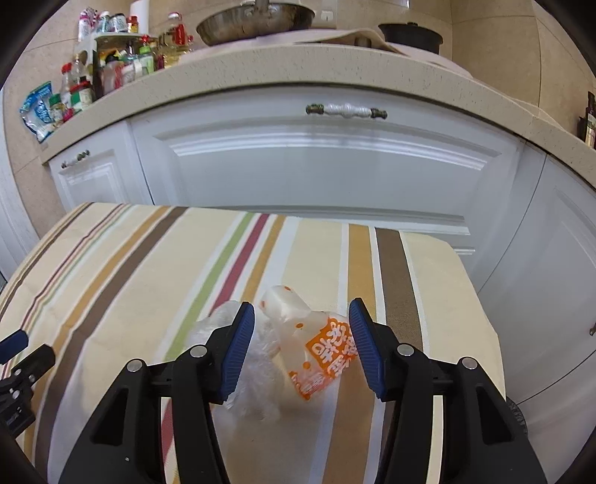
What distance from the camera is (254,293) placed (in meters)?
0.190

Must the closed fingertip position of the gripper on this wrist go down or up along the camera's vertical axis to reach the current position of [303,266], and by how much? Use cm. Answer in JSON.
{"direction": "up", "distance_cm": 2.2}

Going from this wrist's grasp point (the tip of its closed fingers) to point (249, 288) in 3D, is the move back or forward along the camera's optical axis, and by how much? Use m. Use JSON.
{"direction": "forward", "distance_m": 0.065}

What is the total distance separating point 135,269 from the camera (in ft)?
0.683

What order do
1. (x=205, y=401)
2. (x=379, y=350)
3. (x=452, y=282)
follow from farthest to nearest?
1. (x=452, y=282)
2. (x=379, y=350)
3. (x=205, y=401)

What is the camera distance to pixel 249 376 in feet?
0.392

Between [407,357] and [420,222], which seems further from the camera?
[420,222]

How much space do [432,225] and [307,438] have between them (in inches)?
18.55

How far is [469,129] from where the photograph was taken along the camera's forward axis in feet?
0.919

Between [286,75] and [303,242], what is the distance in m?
0.235

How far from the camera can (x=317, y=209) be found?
419mm

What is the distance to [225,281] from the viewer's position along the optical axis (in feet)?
0.656

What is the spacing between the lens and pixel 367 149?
0.338m

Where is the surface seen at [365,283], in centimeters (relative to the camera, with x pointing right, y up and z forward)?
(5.7, -3.0, 19.7)

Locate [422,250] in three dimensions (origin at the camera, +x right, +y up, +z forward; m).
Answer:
(0.136, 0.001, 0.232)

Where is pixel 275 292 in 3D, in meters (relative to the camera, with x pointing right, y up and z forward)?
(-0.016, -0.026, 0.136)

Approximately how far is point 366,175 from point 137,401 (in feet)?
1.324

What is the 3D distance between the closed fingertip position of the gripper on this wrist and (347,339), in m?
0.032

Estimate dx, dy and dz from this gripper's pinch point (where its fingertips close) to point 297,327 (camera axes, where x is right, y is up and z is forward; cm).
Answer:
(-0.3, -0.8, -0.1)

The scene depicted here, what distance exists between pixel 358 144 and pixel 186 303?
0.331 m

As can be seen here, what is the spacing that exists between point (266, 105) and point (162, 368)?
346 millimetres

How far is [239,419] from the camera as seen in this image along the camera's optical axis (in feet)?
0.364

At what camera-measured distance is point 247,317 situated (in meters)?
0.105

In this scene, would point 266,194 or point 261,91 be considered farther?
point 266,194

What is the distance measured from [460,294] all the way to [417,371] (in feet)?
0.547

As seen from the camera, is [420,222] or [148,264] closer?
[148,264]

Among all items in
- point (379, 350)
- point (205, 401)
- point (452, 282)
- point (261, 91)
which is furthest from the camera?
point (261, 91)
